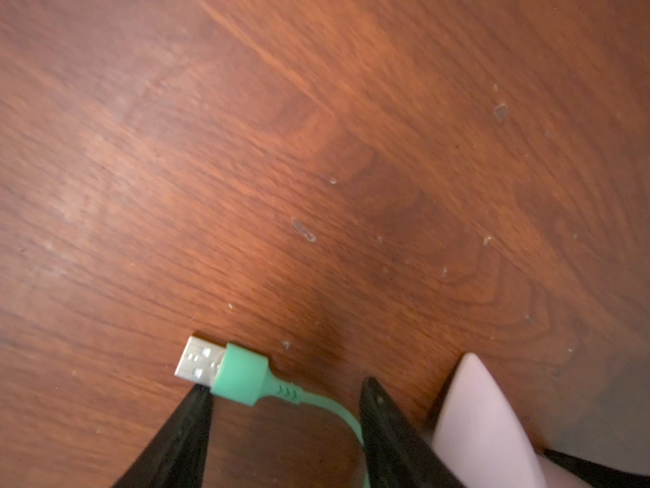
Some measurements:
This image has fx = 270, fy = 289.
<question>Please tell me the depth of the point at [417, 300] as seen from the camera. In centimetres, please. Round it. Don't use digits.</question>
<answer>Twelve centimetres</answer>
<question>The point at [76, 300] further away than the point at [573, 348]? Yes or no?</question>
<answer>No</answer>
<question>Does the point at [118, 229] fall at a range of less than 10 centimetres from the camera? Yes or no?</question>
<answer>Yes</answer>
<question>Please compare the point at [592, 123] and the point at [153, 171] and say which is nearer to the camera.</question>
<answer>The point at [153, 171]</answer>
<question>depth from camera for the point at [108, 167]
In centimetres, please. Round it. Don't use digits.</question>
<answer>Seven centimetres</answer>
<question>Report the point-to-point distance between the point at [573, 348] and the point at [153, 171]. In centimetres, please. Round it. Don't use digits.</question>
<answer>Nineteen centimetres</answer>
